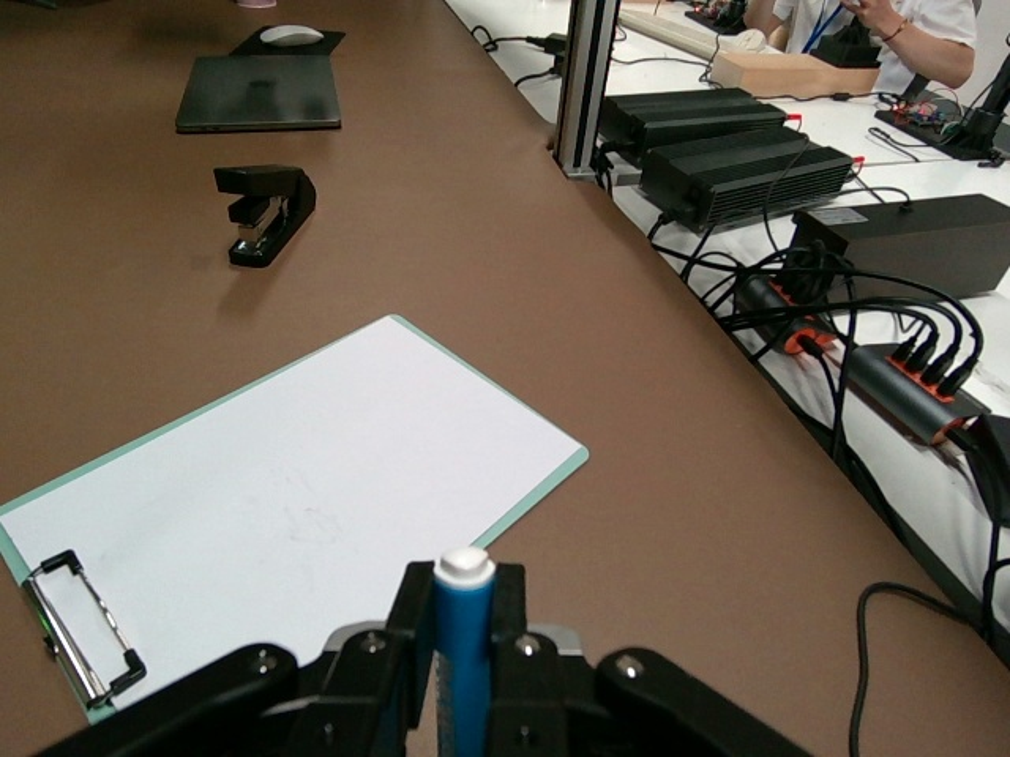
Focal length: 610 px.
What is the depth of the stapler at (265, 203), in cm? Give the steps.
Actual size ≈ 9.0 cm
Opposite edges: (265, 166), (265, 265)
Size in the image = 265 − 166 = 99 px
Distance = focal length × actual size ÷ size in the image = 610 × 9.0 ÷ 99 = 55.5 cm
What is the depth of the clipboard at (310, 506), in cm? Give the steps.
Actual size ≈ 28.3 cm
Opposite edges: (110, 606), (521, 402)
Size in the image = √((521 − 110)² + (606 − 402)²) = 459 px
Distance = focal length × actual size ÷ size in the image = 610 × 28.3 ÷ 459 = 37.6 cm
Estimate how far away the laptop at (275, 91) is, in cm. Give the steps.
Actual size ≈ 21.2 cm
Opposite edges: (184, 95), (335, 90)
Size in the image = √((335 − 184)² + (95 − 90)²) = 151 px
Distance = focal length × actual size ÷ size in the image = 610 × 21.2 ÷ 151 = 85.6 cm
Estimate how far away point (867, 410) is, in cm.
50.1
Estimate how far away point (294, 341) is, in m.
0.499
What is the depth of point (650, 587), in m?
0.359
